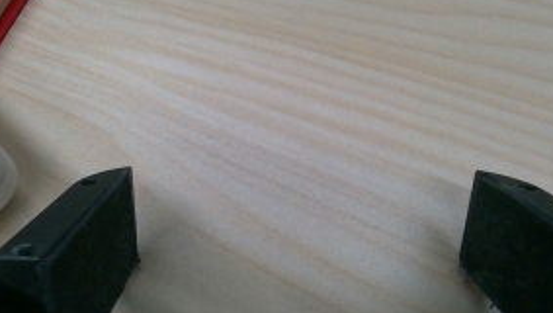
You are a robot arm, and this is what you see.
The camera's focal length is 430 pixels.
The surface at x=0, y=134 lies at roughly 11.5 cm from the camera.
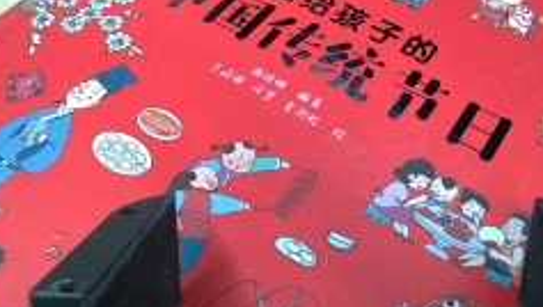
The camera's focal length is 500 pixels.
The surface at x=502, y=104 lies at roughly 12.7 cm from the camera.
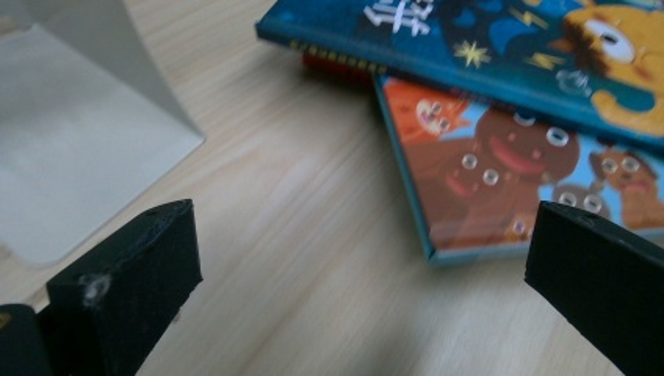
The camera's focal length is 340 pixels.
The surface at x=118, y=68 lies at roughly 17.8 cm from the camera.
